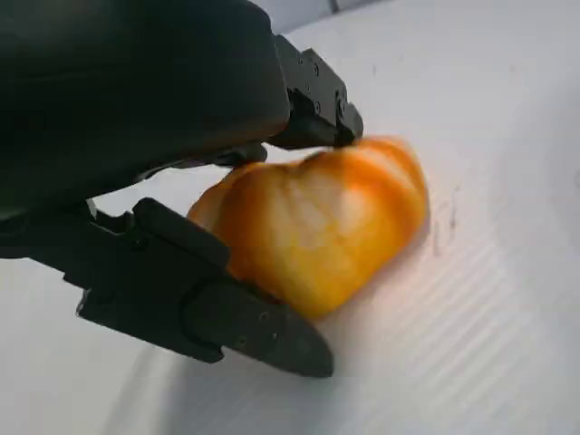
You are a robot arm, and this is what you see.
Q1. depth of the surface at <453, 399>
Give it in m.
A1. around 0.105m

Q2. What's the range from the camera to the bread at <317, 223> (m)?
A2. around 0.124m

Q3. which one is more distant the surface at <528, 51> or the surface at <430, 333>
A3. the surface at <528, 51>

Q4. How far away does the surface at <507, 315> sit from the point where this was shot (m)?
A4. around 0.114m

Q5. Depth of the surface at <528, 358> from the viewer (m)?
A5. around 0.103m

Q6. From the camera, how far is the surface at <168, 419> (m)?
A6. around 0.145m

